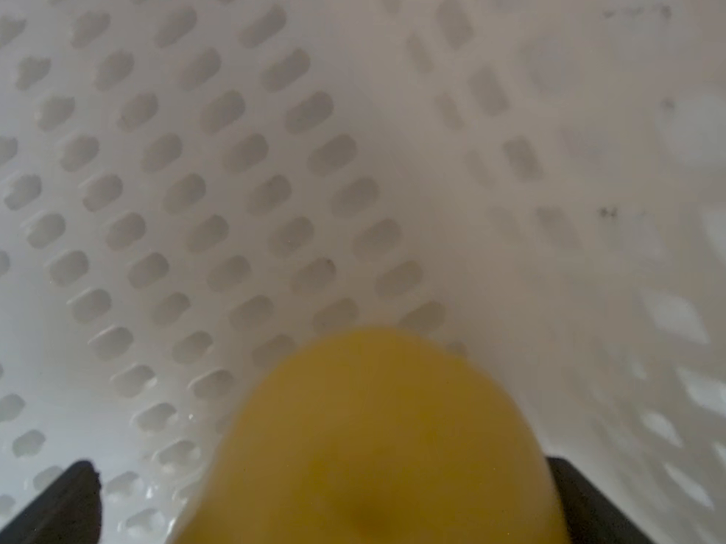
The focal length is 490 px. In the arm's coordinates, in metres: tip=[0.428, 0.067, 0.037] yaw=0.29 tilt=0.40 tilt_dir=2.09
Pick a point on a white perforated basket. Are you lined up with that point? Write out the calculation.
White perforated basket: at (88, 85)
Spot straight below the gripper: (314, 489)
Error right in the picture ≈ -0.051 m
Error up in the picture ≈ 0.074 m
Picture right, in the arm's axes = (cos(yaw), sin(yaw)) = (cos(0.29), sin(0.29)) = (0.958, 0.286)
Picture up, in the arm's axes = (-sin(yaw), cos(yaw)) = (-0.286, 0.958)
Move = error right × picture right + error up × picture up = -0.051 × (0.958, 0.286) + 0.074 × (-0.286, 0.958) = (-0.070, 0.056) m
Target = tip + move = (0.428, 0.067) + (-0.070, 0.056) = (0.358, 0.123) m
Length of the move = √((-0.070)² + 0.056²) = 0.090 m
Lined up (within 0.02 m)? 0.090 ≥ 0.02, so no
